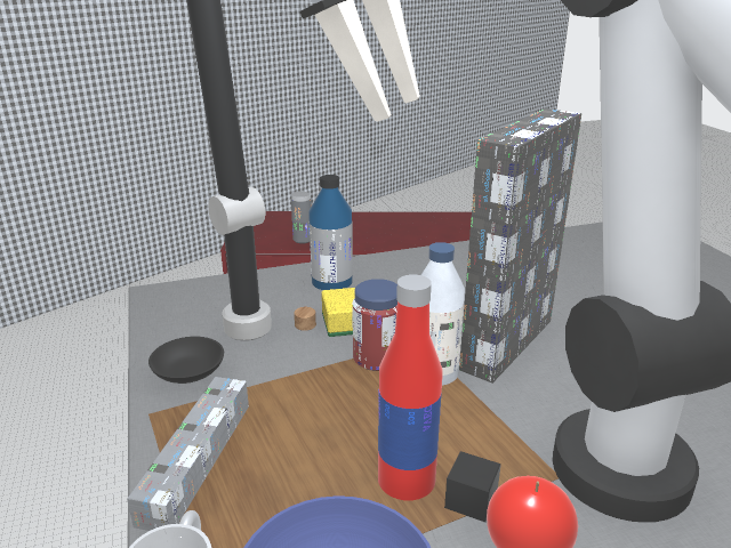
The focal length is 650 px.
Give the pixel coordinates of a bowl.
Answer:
(186, 359)

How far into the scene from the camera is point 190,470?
2.092 feet

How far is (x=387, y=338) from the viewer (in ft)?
2.697

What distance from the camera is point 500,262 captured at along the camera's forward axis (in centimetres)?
75.3

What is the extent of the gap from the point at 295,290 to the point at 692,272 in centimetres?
62.4

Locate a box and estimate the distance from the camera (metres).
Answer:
[515,238], 0.753 metres

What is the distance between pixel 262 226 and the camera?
2133mm

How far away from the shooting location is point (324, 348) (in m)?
0.897

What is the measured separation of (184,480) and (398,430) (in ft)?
0.697

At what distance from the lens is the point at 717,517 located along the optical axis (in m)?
0.635

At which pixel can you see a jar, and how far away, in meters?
(374,321), 0.809 meters

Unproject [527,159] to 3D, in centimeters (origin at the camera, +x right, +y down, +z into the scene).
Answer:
(17.7, -12.6, 71.7)

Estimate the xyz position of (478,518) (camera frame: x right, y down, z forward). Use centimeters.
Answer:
(10.8, 23.6, 62.8)

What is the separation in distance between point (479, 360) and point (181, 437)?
14.69 inches

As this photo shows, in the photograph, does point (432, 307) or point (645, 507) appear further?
point (432, 307)

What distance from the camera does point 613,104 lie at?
556mm

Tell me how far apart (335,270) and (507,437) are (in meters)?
0.408

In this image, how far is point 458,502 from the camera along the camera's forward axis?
0.631m

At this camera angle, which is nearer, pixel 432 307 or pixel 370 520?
pixel 370 520

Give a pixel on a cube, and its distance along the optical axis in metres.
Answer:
(472, 485), 0.615 metres
